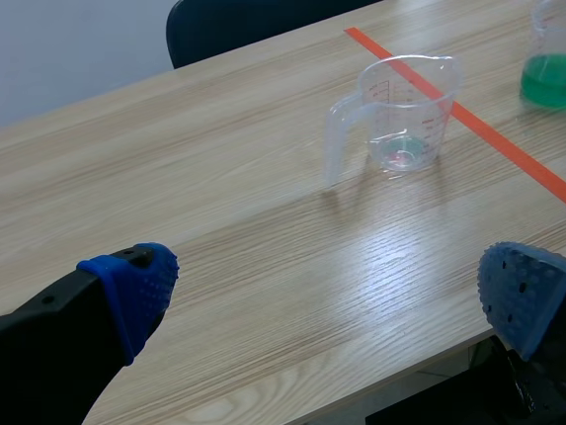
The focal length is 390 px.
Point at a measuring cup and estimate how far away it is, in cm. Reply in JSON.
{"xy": [405, 119], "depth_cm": 34.2}
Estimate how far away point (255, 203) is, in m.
0.409
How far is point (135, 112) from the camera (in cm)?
56.9
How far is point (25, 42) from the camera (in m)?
0.674
